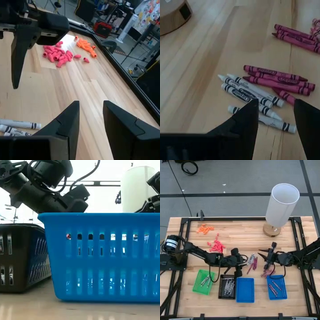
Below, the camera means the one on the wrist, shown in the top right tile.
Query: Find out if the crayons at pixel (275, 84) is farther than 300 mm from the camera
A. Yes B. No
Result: B. No
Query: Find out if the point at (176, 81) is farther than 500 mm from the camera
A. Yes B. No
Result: B. No
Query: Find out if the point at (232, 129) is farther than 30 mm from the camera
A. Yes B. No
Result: A. Yes
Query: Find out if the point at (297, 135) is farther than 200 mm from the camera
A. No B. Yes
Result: A. No
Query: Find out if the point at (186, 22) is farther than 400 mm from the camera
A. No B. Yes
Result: A. No
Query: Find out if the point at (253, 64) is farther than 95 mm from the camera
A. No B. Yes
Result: B. Yes
